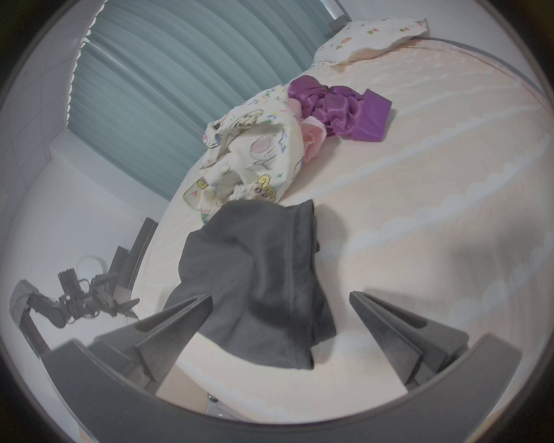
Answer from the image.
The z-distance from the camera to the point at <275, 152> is 183mm.
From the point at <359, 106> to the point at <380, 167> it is 112mm.
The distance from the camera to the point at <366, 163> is 150mm.
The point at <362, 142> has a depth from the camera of 169mm.
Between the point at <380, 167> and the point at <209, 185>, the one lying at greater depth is the point at <209, 185>.
